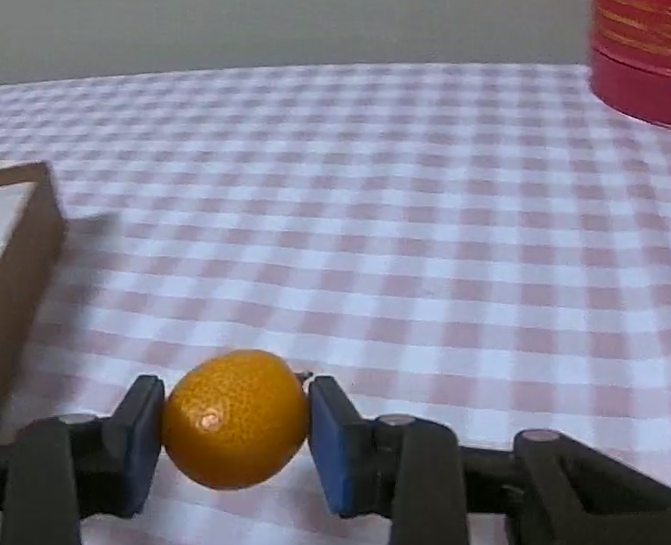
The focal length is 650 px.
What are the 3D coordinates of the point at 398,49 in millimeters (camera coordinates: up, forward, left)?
(186, 538, -57)

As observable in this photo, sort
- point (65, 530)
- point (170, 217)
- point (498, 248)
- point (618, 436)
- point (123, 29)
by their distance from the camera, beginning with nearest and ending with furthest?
point (65, 530), point (618, 436), point (498, 248), point (170, 217), point (123, 29)

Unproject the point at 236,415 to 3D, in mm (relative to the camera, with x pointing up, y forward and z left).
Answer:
(-28, 125, 19)

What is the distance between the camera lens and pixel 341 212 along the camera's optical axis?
0.34m

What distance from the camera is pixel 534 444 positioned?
92mm

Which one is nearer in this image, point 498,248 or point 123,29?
point 498,248

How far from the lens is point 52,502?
0.07 m

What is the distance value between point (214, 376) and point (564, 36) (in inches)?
18.41

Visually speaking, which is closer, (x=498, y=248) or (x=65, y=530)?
(x=65, y=530)

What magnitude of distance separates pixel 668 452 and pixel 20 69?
0.70 meters

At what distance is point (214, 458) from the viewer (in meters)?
0.12

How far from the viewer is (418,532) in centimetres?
7.0

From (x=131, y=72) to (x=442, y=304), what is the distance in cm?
47.7

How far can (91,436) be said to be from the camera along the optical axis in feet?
0.32

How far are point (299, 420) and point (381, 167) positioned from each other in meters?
0.26

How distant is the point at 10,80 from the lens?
663 mm

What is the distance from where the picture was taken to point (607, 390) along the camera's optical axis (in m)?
0.22
